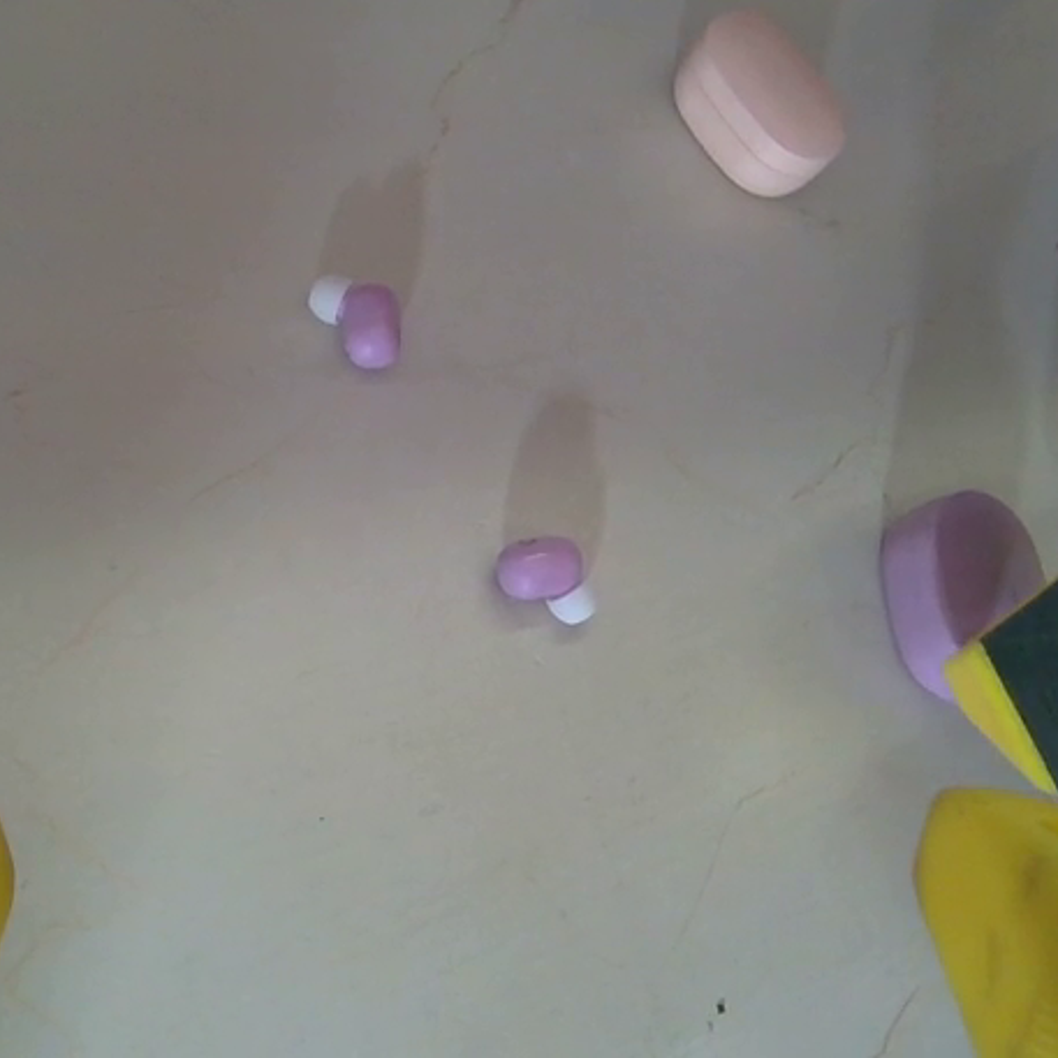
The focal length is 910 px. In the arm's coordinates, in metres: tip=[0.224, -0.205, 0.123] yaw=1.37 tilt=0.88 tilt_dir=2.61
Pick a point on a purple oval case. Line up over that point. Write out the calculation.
Purple oval case: pixel (961, 561)
Going straight down, the gripper lands at: (270, 849)
Error right in the picture ≈ 0.181 m
Error up in the picture ≈ 0.073 m
Picture right, in the arm's axes = (cos(yaw), sin(yaw)) = (cos(1.37), sin(1.37)) = (0.199, 0.980)
Picture up, in the arm's axes = (-sin(yaw), cos(yaw)) = (-0.980, 0.199)
Move = error right · picture right + error up · picture up = 0.181 · (0.199, 0.980) + 0.073 · (-0.980, 0.199) = (-0.036, 0.192) m
Target = tip + move = (0.224, -0.205) + (-0.036, 0.192) = (0.188, -0.013) m
Distance to move = √((-0.036)² + 0.192²) = 0.195 m
Already lined up (within 0.02 m)? 0.195 ≥ 0.02, so no
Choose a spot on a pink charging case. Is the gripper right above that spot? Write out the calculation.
Pink charging case: pixel (755, 103)
Going straight down, the gripper lands at: (270, 849)
Error right in the picture ≈ 0.130 m
Error up in the picture ≈ 0.214 m
Picture right, in the arm's axes = (cos(yaw), sin(yaw)) = (cos(1.37), sin(1.37)) = (0.199, 0.980)
Picture up, in the arm's axes = (-sin(yaw), cos(yaw)) = (-0.980, 0.199)
Move = error right · picture right + error up · picture up = 0.130 · (0.199, 0.980) + 0.214 · (-0.980, 0.199) = (-0.184, 0.170) m
Target = tip + move = (0.224, -0.205) + (-0.184, 0.170) = (0.040, -0.035) m
Distance to move = √((-0.184)² + 0.170²) = 0.251 m
Lined up (within 0.02 m)? 0.251 ≥ 0.02, so no
